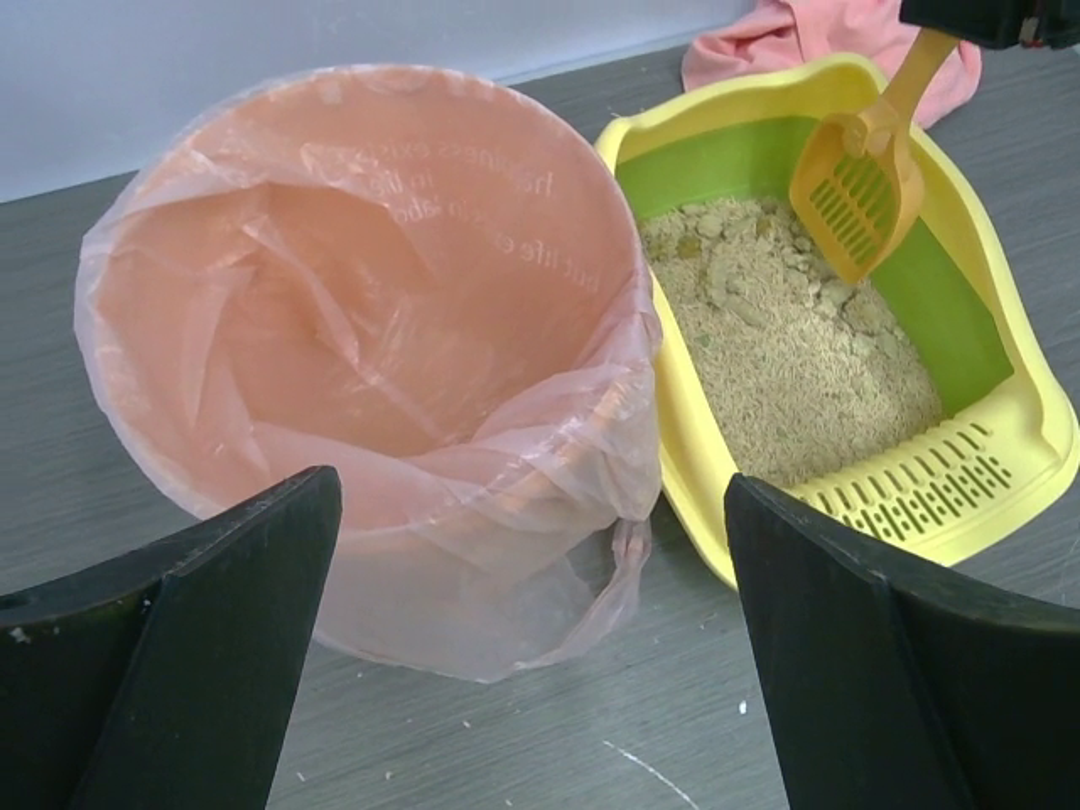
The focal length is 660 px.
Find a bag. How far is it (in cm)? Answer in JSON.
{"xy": [338, 287], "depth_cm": 41.5}
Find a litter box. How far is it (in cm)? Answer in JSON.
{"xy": [1013, 456], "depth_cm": 41.1}
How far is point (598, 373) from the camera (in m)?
0.258
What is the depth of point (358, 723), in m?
0.435
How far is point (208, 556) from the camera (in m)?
0.091
